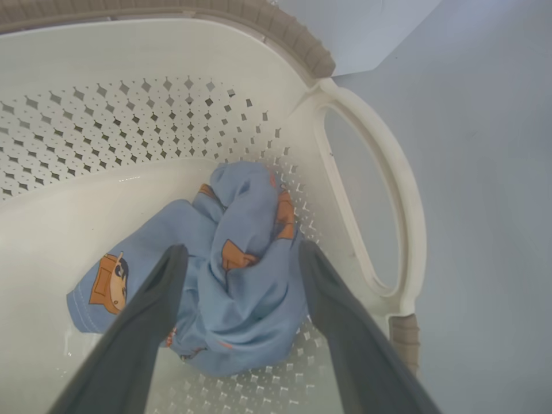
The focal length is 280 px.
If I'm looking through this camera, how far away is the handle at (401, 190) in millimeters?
94 millimetres

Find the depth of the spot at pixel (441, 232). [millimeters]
270 millimetres

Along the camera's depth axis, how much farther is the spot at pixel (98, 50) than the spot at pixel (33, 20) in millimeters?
23 millimetres

